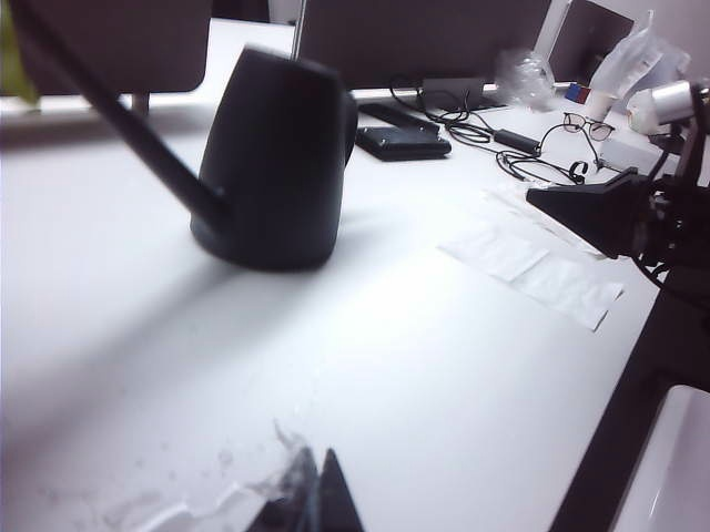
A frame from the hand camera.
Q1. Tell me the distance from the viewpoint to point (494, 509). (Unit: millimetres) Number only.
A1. 291

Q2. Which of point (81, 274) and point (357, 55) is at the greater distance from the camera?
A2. point (357, 55)

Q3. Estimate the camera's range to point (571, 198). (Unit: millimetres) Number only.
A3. 394

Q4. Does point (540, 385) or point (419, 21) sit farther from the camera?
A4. point (419, 21)

